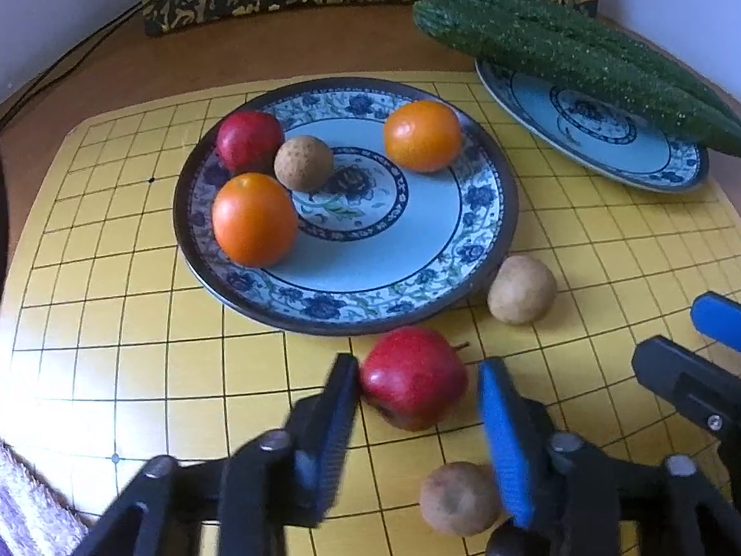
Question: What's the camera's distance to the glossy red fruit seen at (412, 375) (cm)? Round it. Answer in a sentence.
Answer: It's roughly 10 centimetres from the lens.

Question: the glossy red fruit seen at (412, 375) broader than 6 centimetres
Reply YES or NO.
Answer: NO

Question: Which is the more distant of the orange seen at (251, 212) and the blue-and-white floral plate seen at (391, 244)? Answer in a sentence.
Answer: The blue-and-white floral plate, it's more distant.

